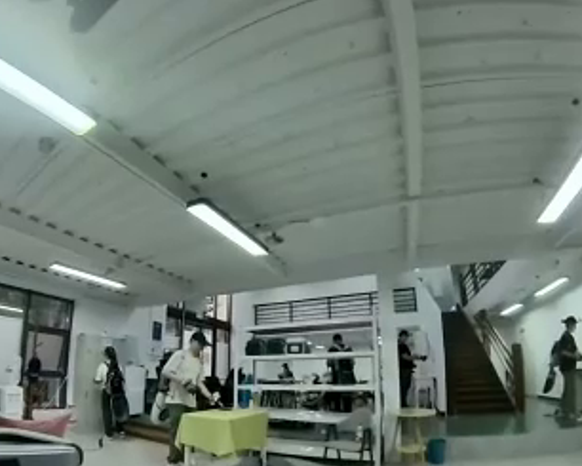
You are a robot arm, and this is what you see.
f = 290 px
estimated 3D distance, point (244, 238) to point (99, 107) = 1.62 m
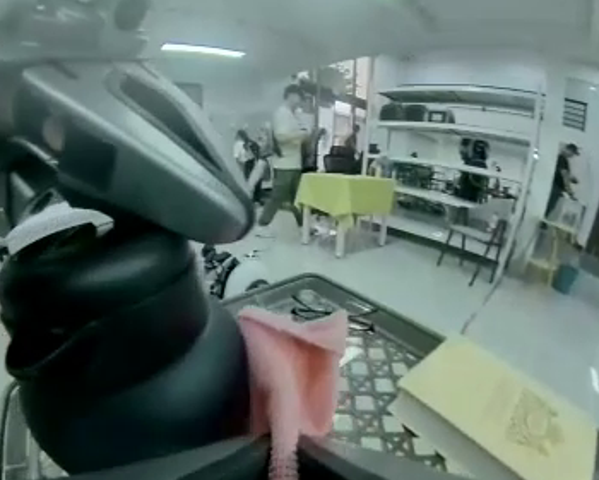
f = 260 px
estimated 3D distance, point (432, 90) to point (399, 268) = 2.02 m
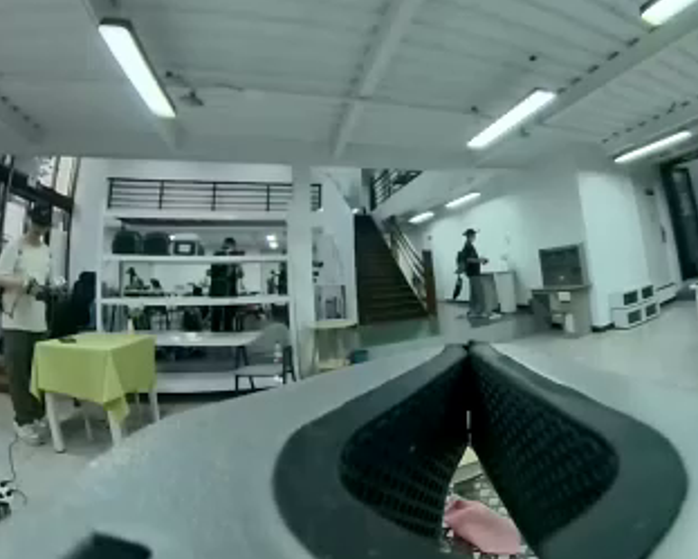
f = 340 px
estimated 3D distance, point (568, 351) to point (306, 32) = 4.13 m
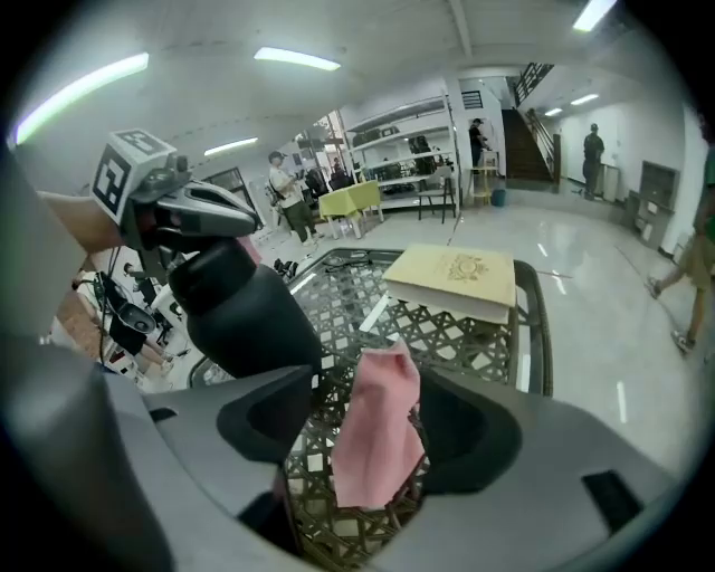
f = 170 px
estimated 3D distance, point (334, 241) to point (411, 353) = 2.68 m
